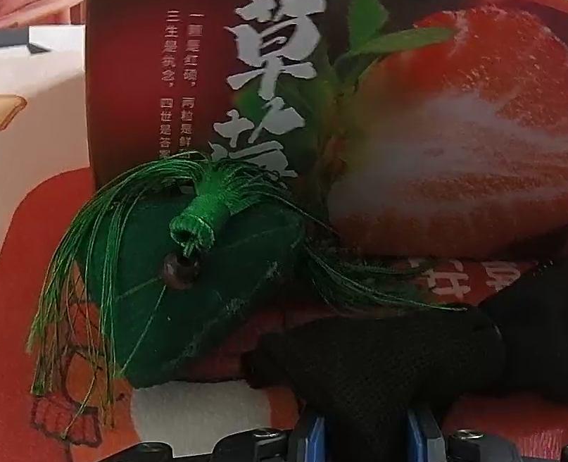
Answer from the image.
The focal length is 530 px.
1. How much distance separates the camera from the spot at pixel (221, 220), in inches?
I'd say 5.8 in.
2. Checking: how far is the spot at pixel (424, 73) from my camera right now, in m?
0.169 m.
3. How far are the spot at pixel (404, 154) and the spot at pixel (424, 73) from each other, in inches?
Somewhere around 1.3 in.
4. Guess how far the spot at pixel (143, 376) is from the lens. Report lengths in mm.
It's about 151 mm away.
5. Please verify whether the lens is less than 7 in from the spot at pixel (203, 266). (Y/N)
Y
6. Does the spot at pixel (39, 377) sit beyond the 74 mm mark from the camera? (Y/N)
Y
